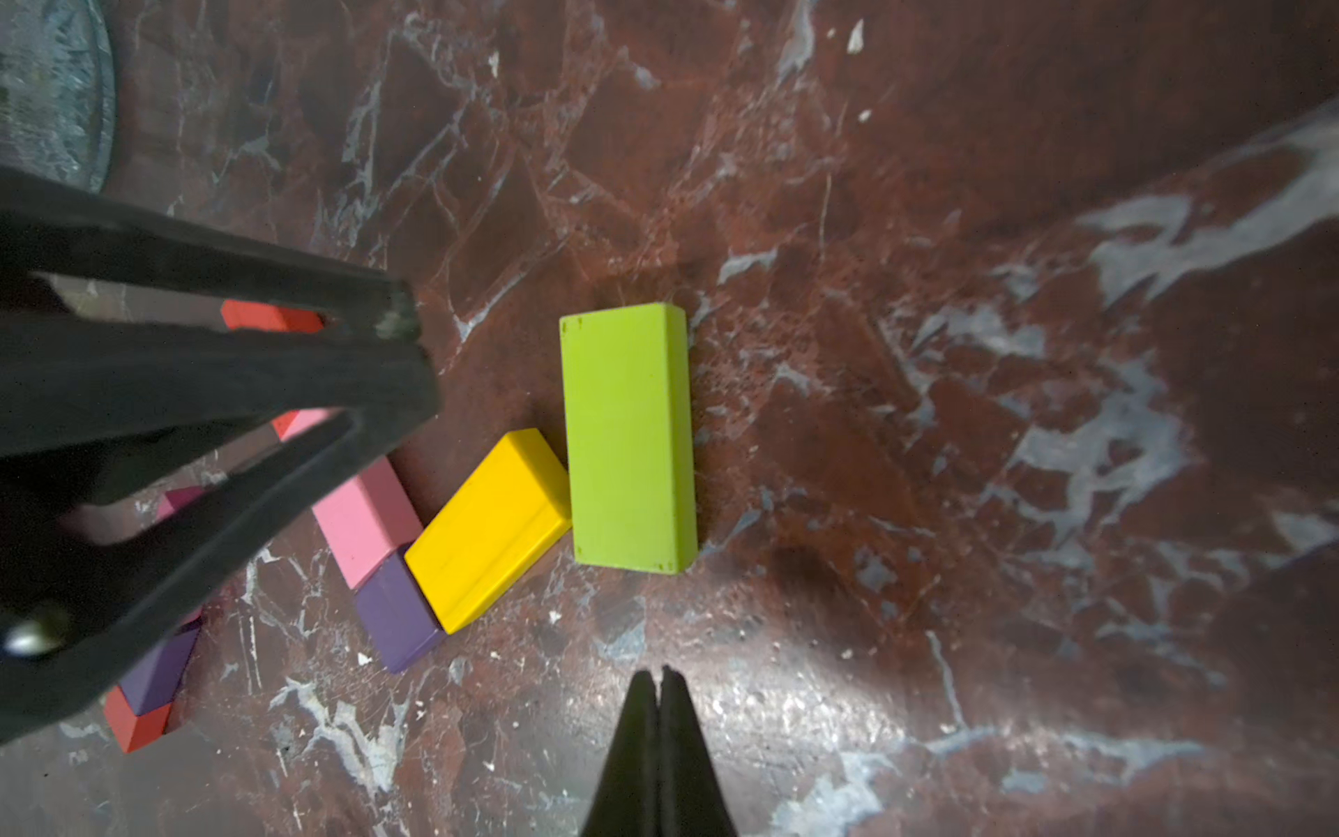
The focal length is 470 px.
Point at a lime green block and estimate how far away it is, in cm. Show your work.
Location: (625, 347)
Endpoints: (568, 443), (691, 437)
Size in pixels = √((691 - 568)² + (443 - 437)²) = 123 px
Physical size ≈ 3.3 cm
Depth = focal length × physical size / size in pixels = 470 × 3.3 / 123 = 12.6 cm
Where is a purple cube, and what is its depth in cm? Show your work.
Location: (406, 632)
Endpoints: (377, 568), (417, 658)
Size in pixels = √((417 - 377)² + (658 - 568)²) = 98 px
Physical size ≈ 3.1 cm
Depth = focal length × physical size / size in pixels = 470 × 3.1 / 98 = 14.9 cm
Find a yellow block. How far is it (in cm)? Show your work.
Location: (504, 518)
Endpoints: (456, 494), (528, 567)
Size in pixels = √((528 - 456)² + (567 - 494)²) = 103 px
Physical size ≈ 3.1 cm
Depth = focal length × physical size / size in pixels = 470 × 3.1 / 103 = 14.1 cm
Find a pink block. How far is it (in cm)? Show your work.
Location: (365, 515)
Endpoints: (331, 549), (406, 496)
Size in pixels = √((406 - 331)² + (549 - 496)²) = 92 px
Physical size ≈ 3.1 cm
Depth = focal length × physical size / size in pixels = 470 × 3.1 / 92 = 15.8 cm
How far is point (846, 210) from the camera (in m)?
0.106
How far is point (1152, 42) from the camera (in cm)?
8.4
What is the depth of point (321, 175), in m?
0.178
